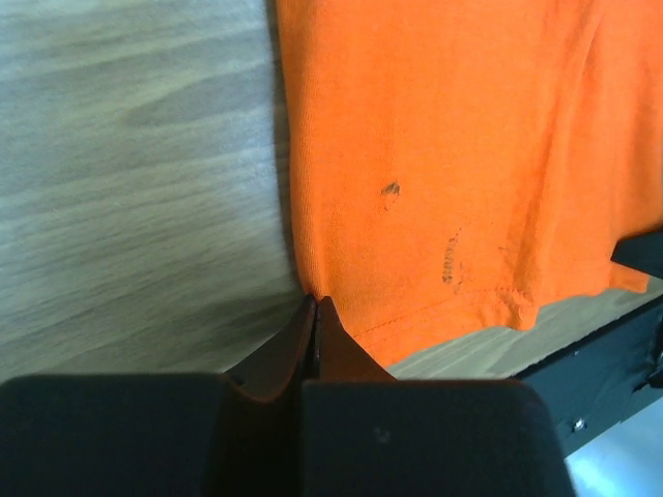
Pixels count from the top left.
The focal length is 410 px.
### Quick one: depth of pixel <502, 145> in m? Number only.
0.156

### For pixel <292, 27> and pixel <500, 295>, whose distance to the camera is larger?
pixel <500, 295>

### Please identify which of pixel <191, 155> and pixel <615, 462> is nearest the camera.
pixel <191, 155>

### Distance from pixel <185, 330> to pixel <191, 155> in m? Number only.
0.058

### Tell me the distance from the viewpoint to pixel <299, 130>. Measure in m. Number only.
0.119

### Camera-to-pixel <185, 330> range in m? Number only.
0.134

